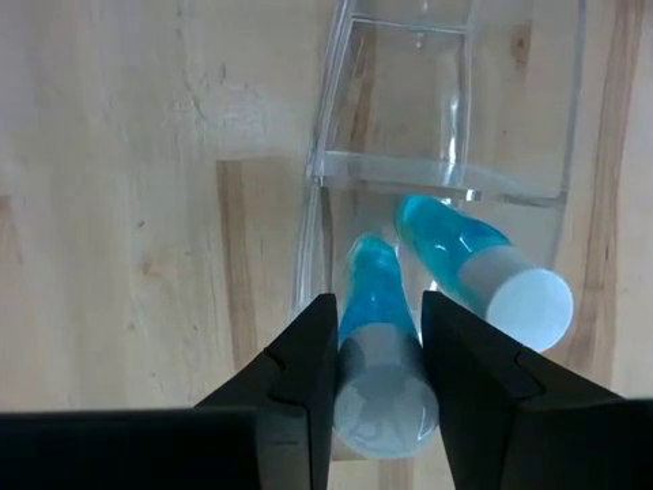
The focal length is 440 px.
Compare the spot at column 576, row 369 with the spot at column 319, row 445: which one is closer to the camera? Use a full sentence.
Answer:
For the spot at column 576, row 369 versus the spot at column 319, row 445, closer to the camera is the spot at column 319, row 445.
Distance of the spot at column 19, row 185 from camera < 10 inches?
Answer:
yes
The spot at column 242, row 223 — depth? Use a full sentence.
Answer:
The range from the camera to the spot at column 242, row 223 is 7.7 inches.
